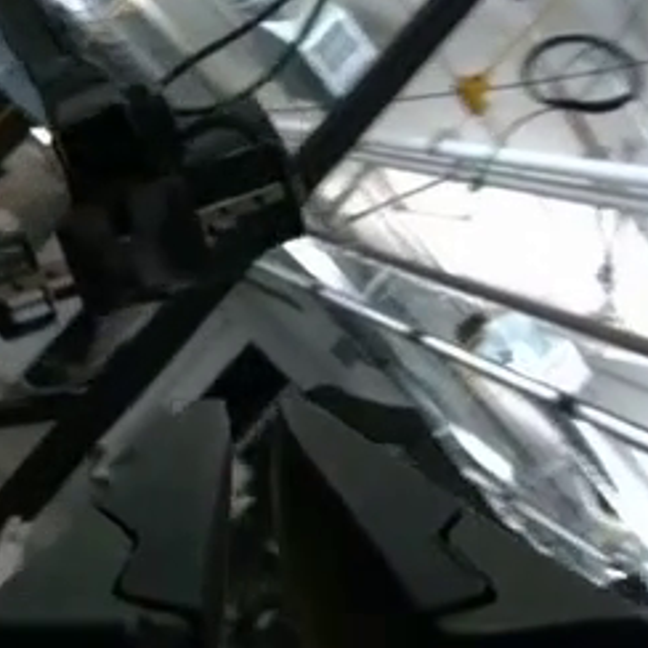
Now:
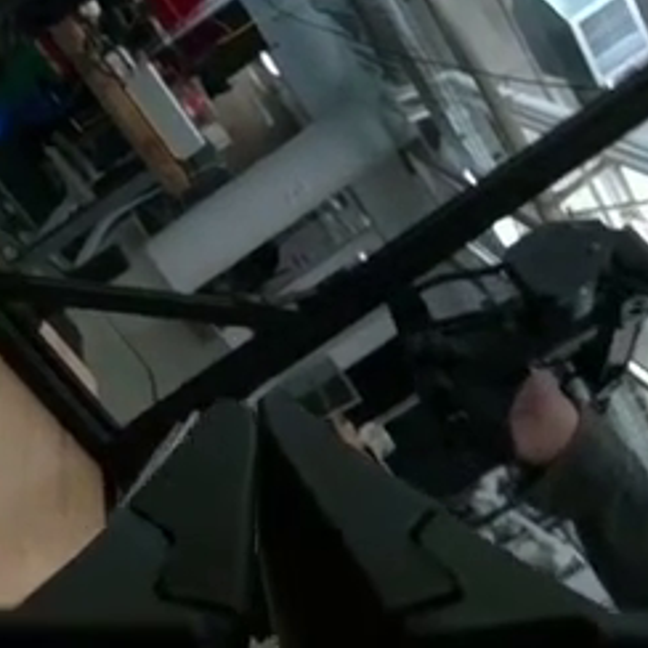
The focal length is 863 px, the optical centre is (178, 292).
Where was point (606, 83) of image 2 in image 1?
[347, 98]
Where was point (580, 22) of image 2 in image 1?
[310, 49]
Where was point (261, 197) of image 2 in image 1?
hidden
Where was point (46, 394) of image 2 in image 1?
out of view
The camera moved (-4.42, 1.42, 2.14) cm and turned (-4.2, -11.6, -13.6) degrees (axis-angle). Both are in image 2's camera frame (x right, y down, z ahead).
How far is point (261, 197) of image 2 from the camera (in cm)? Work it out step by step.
Match in image 1: hidden, so can't triangulate
Estimated depth ≈ 485.2 cm
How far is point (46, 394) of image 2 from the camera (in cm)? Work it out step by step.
Match in image 1: out of view, so can't triangulate
Estimated depth ≈ 79.5 cm
